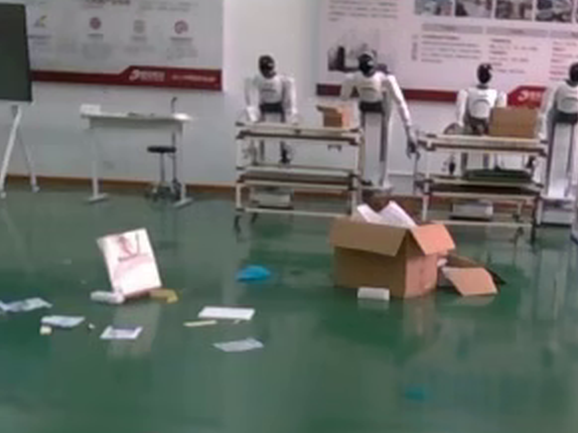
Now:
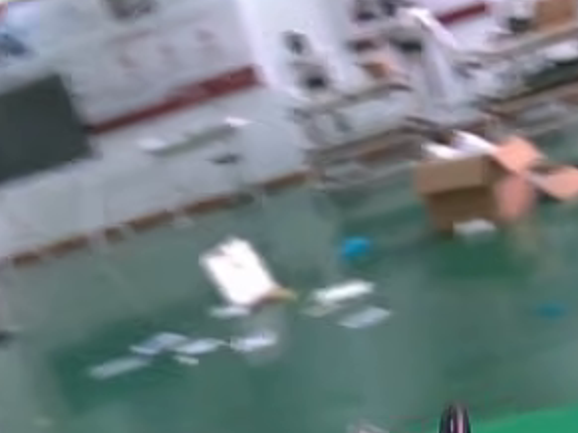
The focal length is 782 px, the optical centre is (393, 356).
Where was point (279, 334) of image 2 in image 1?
[146, 332]
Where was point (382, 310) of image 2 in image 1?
[258, 342]
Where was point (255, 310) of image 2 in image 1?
[129, 302]
